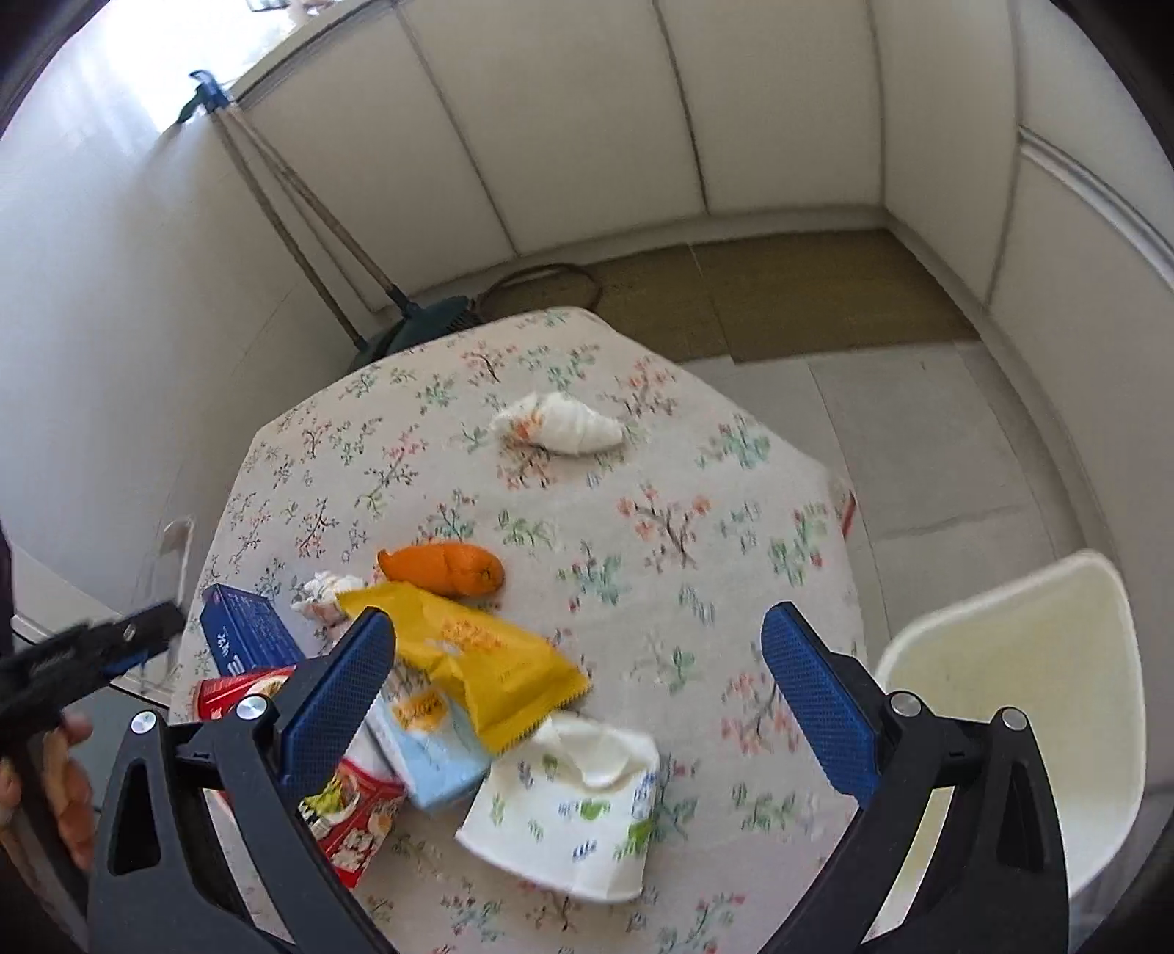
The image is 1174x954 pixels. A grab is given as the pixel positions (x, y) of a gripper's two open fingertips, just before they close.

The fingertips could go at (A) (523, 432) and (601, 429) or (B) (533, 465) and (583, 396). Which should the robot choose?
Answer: B

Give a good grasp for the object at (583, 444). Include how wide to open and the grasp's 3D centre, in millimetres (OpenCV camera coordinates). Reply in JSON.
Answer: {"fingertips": [[522, 467], [588, 393]], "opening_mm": 73, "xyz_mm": [-15, -39, 314]}

